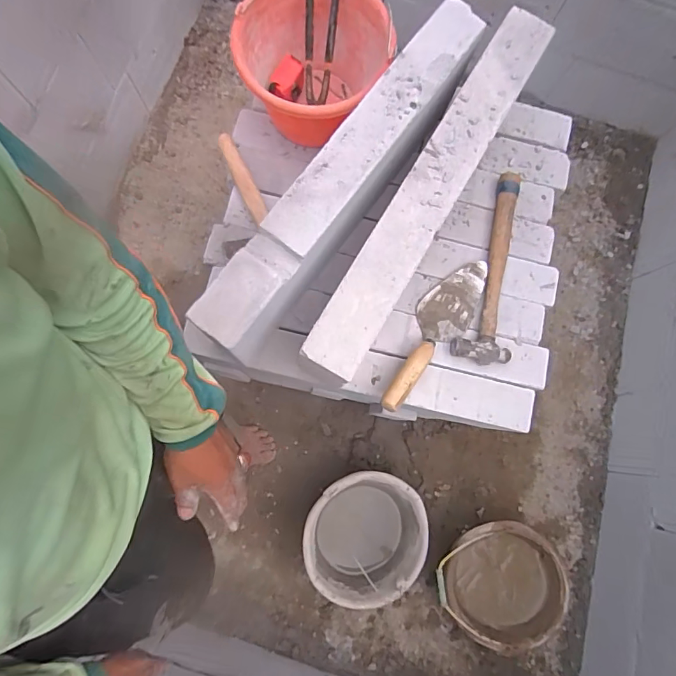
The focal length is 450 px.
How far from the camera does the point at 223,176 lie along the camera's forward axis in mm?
1395

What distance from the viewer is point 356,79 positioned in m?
0.786

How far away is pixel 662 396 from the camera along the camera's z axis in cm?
119.0

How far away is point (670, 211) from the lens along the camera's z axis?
1.322 m

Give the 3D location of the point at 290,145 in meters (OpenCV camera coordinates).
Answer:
(-0.084, -0.340, 0.798)

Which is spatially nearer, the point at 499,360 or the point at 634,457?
the point at 499,360

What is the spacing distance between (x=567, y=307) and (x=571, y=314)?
0.085 ft

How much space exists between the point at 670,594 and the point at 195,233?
1485 millimetres

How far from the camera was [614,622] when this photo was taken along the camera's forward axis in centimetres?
111.9

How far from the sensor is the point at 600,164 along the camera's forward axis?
145.2 centimetres

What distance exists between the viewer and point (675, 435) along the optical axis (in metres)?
1.106

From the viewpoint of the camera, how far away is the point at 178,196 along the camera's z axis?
1369 mm

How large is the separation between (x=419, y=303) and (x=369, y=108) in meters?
0.311

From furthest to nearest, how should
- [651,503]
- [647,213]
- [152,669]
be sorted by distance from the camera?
[647,213]
[651,503]
[152,669]

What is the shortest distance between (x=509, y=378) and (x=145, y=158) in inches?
48.02

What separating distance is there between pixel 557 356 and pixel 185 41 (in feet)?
4.955

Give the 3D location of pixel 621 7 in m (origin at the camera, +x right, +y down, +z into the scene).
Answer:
(0.715, -0.832, 1.141)

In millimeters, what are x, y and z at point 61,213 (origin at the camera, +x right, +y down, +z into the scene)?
(-198, -89, 324)

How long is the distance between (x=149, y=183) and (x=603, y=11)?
51.91 inches

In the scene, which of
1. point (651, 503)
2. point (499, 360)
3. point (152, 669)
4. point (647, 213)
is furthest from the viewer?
point (647, 213)

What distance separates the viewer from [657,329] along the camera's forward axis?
4.082 ft

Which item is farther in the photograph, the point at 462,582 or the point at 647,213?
the point at 647,213
